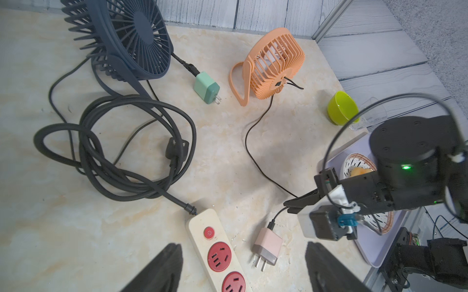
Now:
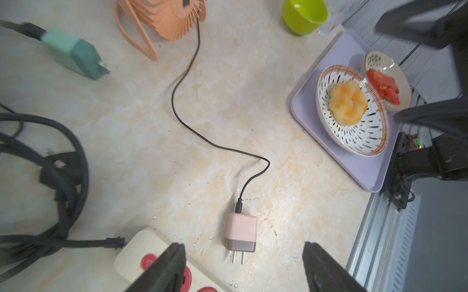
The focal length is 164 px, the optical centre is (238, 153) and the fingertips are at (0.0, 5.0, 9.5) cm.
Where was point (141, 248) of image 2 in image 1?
[206, 221]
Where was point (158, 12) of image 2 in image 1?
[264, 85]
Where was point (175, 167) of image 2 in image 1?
[235, 177]
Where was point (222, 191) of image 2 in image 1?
[260, 208]
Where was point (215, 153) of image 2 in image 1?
[262, 179]
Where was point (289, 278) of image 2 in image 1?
out of view
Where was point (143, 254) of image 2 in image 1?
[207, 225]
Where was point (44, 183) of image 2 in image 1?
[162, 151]
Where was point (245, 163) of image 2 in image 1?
[280, 196]
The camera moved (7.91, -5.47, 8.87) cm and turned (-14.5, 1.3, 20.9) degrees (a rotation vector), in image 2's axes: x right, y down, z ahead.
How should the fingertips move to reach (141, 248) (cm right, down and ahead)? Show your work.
Same point in image 1: (206, 221)
Lens distortion: small
Without the rotation = (206, 221) rotated by (14.5, -1.3, -20.9) degrees = (222, 184)
Disparity in x = 222 − 141 = 81 px
Pixels from centre = 222 − 238 = -16 px
Depth = (focal length × move right − pixels from centre × move ahead) ÷ disparity = (164 × 7.91 − (-16) × 8.87) ÷ 81 = (1297.24 − (-141.92)) ÷ 81 = 1439.16 ÷ 81 = 17.8 cm
Right of the camera ≈ -10.6 cm
Down from the camera ≈ 9.7 cm
From the fingertips = (right, down, depth) − fingertips = (-10.6, 9.7, 17.8) − (0.0, 5.0, 9.5) = (-10.6, 4.7, 8.3) cm
Between the fingers? no
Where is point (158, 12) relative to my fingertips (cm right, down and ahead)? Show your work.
Same point in image 1: (264, 85)
Lens distortion: small
Without the rotation = (264, 85) rotated by (14.5, -1.3, -20.9) degrees = (226, 25)
Disparity in x = 226 − 158 = 68 px
Pixels from centre = 226 − 238 = -12 px
Depth = (focal length × move right − pixels from centre × move ahead) ÷ disparity = (164 × 7.91 − (-12) × 8.87) ÷ 68 = (1297.24 − (-106.44)) ÷ 68 = 1403.68 ÷ 68 = 20.6 cm
Right of the camera ≈ -10.2 cm
Down from the camera ≈ -16.6 cm
From the fingertips = (right, down, depth) − fingertips = (-10.2, -16.6, 20.6) − (0.0, 5.0, 9.5) = (-10.2, -21.6, 11.1) cm
Between the fingers? no
